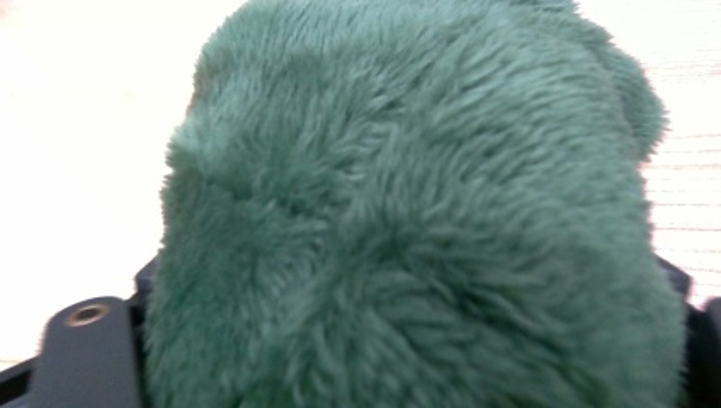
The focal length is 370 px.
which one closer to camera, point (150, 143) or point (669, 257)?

Pretty sure it's point (669, 257).

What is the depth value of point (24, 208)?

12.9 cm or so.

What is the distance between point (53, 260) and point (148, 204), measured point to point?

Best guess: 3.7 cm.

